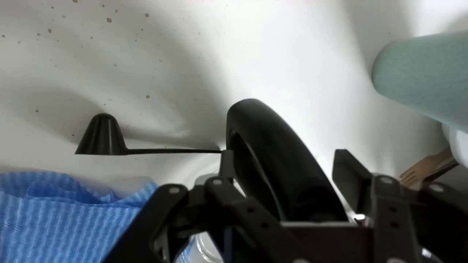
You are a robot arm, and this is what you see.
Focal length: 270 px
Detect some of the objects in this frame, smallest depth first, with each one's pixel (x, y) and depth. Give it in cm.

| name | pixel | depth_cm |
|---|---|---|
| green cylindrical container | [428, 75] | 19.6 |
| blue striped cloth | [47, 217] | 20.5 |
| wooden fork | [423, 168] | 31.7 |

